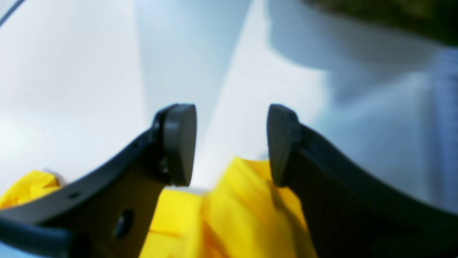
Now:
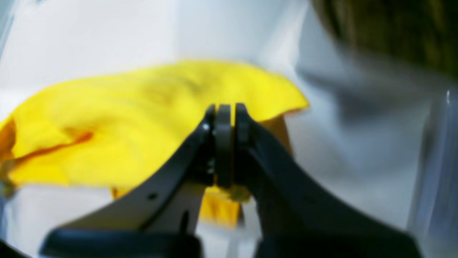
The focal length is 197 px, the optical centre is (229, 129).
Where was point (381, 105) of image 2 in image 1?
[372, 70]
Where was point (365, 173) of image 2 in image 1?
[368, 144]
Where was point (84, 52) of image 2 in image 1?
[45, 57]
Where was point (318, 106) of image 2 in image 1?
[307, 80]
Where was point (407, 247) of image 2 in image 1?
on the gripper
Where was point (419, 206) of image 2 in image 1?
[432, 170]
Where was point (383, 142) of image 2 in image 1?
[381, 108]
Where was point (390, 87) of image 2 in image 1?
[378, 51]
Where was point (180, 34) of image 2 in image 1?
[151, 25]
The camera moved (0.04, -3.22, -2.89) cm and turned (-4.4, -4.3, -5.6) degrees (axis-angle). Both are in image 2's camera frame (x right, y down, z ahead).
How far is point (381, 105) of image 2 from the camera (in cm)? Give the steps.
In image 1: (372, 70)
Lens distortion: small
Without the rotation = (372, 70) rotated by (4.4, 4.3, 5.6) degrees = (406, 65)
Disparity in y = 65 − 105 = -40 px
Pixels from centre = 65 − 129 = -64 px
Depth = (focal length × move down − pixels from centre × move ahead) ÷ disparity = (197 × (-3.22) − (-64) × (-2.89)) ÷ (-40) = (-634.34 − 184.96) ÷ (-40) = -819.3 ÷ (-40) = 20.5 cm
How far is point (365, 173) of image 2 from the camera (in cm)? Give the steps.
In image 1: (368, 144)
Lens distortion: small
Without the rotation = (368, 144) rotated by (4.4, 4.3, 5.6) degrees = (389, 144)
Disparity in y = 144 − 173 = -29 px
Pixels from centre = 144 − 129 = 15 px
Depth = (focal length × move down − pixels from centre × move ahead) ÷ disparity = (197 × (-3.22) − 15 × (-2.89)) ÷ (-29) = (-634.34 − (-43.35)) ÷ (-29) = -590.99 ÷ (-29) = 20.4 cm
